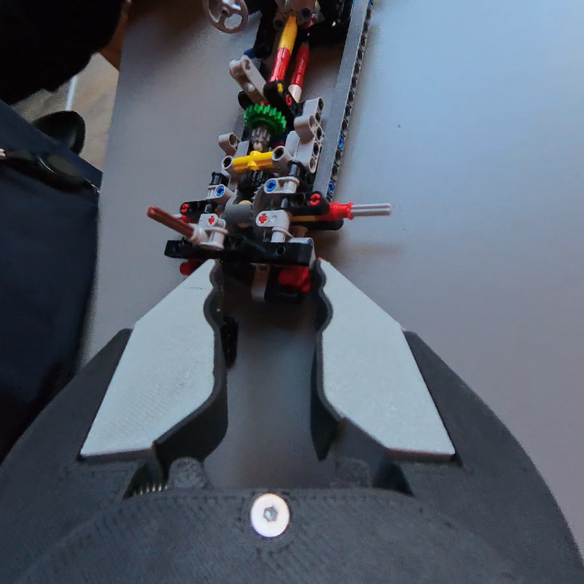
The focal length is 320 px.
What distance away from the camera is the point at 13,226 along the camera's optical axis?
0.21m

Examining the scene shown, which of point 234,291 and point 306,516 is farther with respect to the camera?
point 234,291

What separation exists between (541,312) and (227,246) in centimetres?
11.7

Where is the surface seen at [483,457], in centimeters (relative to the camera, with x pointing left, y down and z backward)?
(-3.6, 3.2, -6.5)

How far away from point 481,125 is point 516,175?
0.091 ft

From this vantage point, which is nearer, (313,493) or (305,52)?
(313,493)

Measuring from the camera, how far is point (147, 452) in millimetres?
60

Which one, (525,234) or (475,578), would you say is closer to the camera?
(475,578)

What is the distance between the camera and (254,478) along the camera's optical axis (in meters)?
0.14

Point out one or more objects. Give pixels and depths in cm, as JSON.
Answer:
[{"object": "green gear", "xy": [264, 117], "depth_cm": 15.4}, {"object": "grey steering wheel", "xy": [225, 7], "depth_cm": 16.2}, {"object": "worktop", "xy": [508, 158], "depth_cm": 13.3}]

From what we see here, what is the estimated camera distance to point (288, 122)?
0.535 feet

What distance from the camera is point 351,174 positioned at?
0.531 ft

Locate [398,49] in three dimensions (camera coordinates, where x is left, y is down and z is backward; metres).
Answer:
(-0.053, -0.123, -0.168)

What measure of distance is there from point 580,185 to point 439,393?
100mm

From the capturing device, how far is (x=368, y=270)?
147 millimetres

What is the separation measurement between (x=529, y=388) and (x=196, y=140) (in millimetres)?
229

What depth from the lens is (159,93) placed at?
25.8 cm

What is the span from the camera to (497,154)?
0.445 feet
